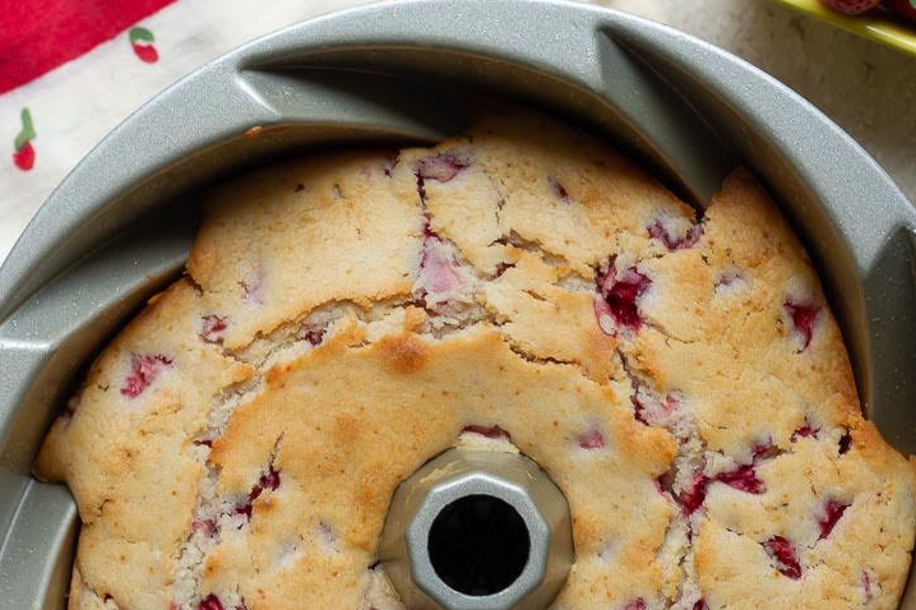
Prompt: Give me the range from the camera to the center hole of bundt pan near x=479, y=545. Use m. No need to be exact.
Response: roughly 0.57 m

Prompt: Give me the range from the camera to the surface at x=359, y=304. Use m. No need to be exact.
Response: roughly 0.55 m

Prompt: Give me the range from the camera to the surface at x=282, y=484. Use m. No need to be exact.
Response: roughly 0.55 m

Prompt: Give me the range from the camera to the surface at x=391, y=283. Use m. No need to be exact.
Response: roughly 0.55 m

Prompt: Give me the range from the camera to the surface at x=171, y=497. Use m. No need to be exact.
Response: roughly 0.55 m

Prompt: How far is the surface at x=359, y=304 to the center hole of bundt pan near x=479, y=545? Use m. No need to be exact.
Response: roughly 0.07 m

